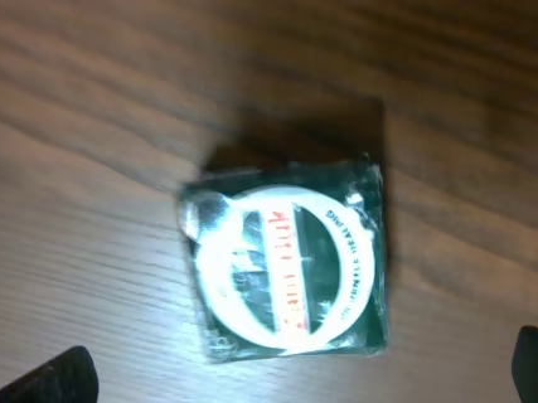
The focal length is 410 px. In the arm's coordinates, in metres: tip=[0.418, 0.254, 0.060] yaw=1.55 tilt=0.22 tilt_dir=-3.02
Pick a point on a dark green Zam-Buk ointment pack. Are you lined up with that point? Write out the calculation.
Dark green Zam-Buk ointment pack: pixel (285, 226)
Where the gripper would land: (297, 308)
Offset right in the picture ~ -0.005 m
Offset up in the picture ~ 0.028 m
Picture right, in the arm's axes = (cos(yaw), sin(yaw)) = (cos(1.55), sin(1.55)) = (0.021, 1.000)
Picture up, in the arm's axes = (-sin(yaw), cos(yaw)) = (-1.000, 0.021)
Move = offset right * picture right + offset up * picture up = -0.005 * (0.021, 1.000) + 0.028 * (-1.000, 0.021) = (-0.028, -0.004) m
New position = tip + move = (0.418, 0.254) + (-0.028, -0.004) = (0.390, 0.250) m
Length of the move = sqrt((-0.028)**2 + (-0.004)**2) = 0.028 m
Lined up (within 0.02 m)? 0.028 >= 0.02, so no
